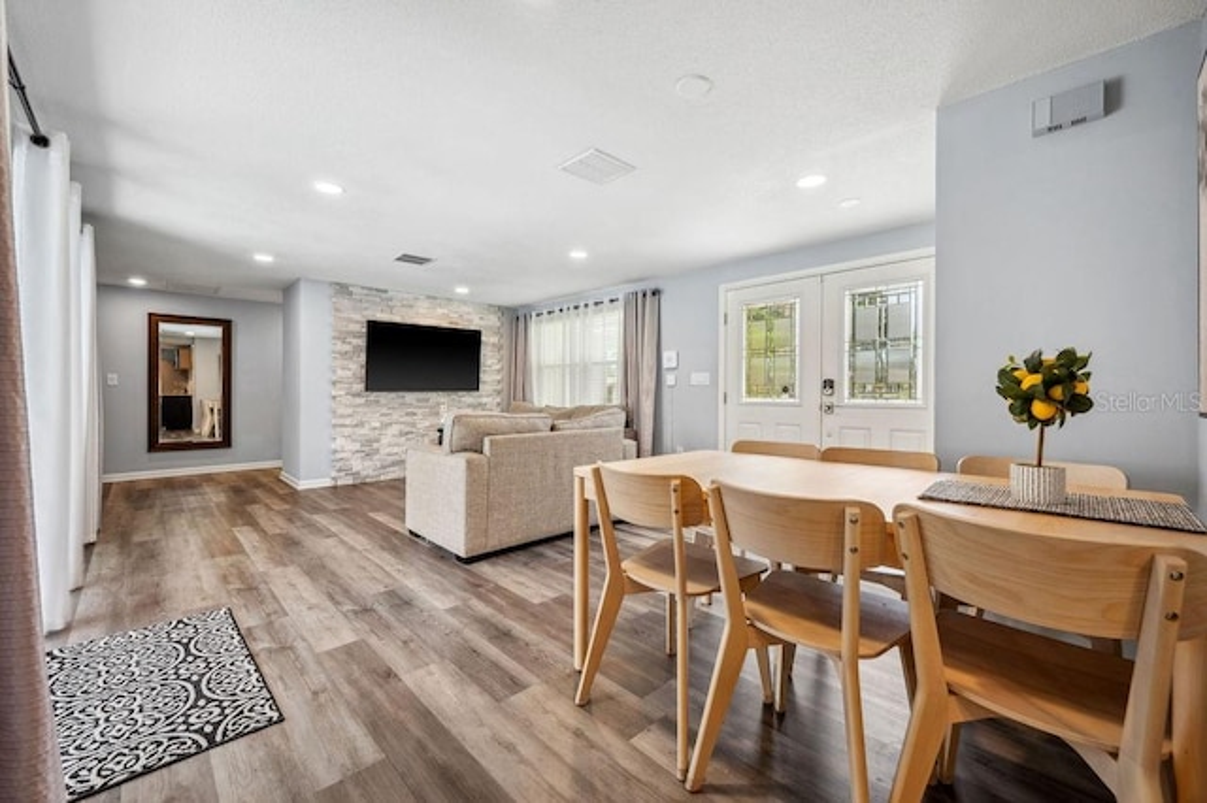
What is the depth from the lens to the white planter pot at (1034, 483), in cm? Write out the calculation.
Edge pixels: (1009, 483), (1066, 483)
True span parallel to the image plane ≈ 14.9 cm
Apparent span = 1066 − 1009 = 57 px
Focal length ≈ 510 px
Distance from the camera = focal length × true span ÷ apparent span = 510 × 14.9 ÷ 57 = 133.3 cm
